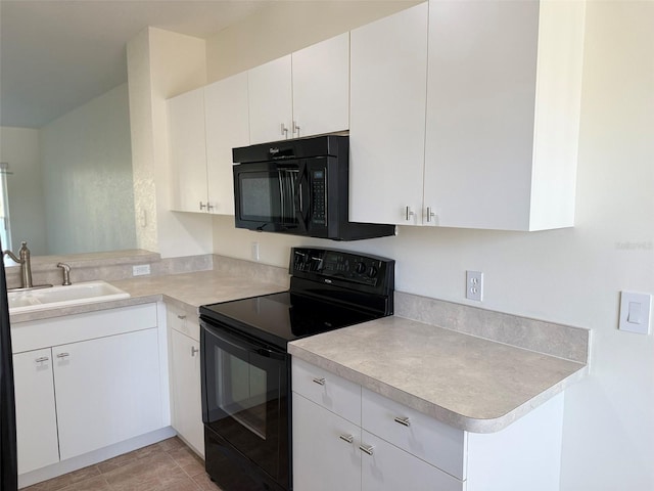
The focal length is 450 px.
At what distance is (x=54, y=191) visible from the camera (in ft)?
21.7

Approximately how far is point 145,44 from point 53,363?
79.9 inches

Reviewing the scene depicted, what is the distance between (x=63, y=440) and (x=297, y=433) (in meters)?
1.39

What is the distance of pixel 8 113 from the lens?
5730mm

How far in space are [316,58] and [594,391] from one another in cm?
158

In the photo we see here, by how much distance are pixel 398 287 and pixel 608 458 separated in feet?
3.09

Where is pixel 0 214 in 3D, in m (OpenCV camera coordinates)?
(-4.89, -0.47, 6.72)

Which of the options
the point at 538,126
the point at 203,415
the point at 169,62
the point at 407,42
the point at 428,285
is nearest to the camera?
the point at 538,126

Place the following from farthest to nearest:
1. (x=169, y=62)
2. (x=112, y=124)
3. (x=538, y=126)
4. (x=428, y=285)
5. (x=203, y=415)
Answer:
(x=112, y=124) → (x=169, y=62) → (x=203, y=415) → (x=428, y=285) → (x=538, y=126)

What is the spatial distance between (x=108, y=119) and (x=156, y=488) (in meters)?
3.76

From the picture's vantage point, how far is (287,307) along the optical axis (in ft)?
7.02

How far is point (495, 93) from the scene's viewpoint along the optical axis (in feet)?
4.22

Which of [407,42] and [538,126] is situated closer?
[538,126]

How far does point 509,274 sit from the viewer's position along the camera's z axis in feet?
5.25

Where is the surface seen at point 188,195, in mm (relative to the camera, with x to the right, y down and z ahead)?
(-872, -312, 2828)

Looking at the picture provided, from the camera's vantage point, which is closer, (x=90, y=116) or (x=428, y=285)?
(x=428, y=285)

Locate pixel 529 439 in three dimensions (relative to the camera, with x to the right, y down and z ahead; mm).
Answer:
(615, 587, 1360)

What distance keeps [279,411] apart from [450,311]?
0.77 metres

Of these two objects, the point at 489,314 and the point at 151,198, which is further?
the point at 151,198

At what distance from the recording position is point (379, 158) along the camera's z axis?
1.62 metres

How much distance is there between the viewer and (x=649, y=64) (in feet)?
4.08

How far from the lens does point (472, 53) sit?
133cm

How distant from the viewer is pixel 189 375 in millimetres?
2365
